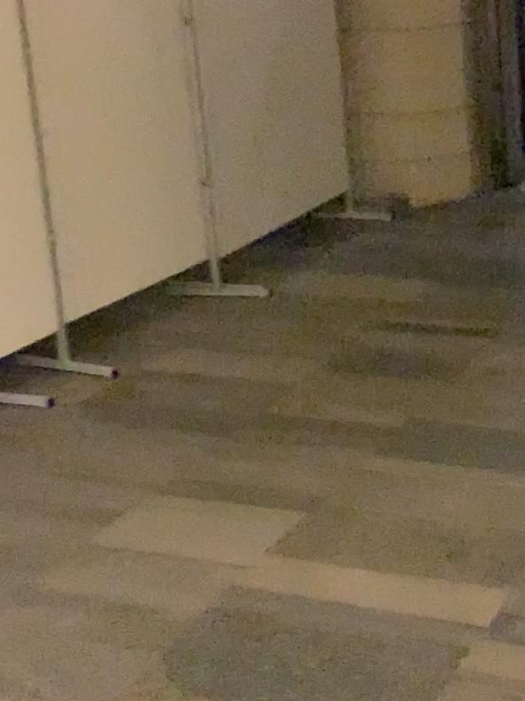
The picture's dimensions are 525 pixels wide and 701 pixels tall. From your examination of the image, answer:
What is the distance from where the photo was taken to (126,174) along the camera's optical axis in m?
4.98

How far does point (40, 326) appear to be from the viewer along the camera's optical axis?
4609mm

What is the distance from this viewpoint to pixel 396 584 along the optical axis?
303 centimetres

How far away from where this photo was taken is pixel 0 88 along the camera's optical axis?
433 cm

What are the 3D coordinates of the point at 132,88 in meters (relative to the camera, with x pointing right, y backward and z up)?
(-0.46, -4.97, 0.94)

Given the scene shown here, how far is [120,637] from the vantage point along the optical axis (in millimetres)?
2936

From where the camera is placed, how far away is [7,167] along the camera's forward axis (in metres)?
4.39

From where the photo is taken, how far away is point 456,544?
3171 millimetres

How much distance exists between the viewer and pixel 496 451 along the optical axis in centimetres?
363

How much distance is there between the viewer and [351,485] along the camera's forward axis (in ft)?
11.6
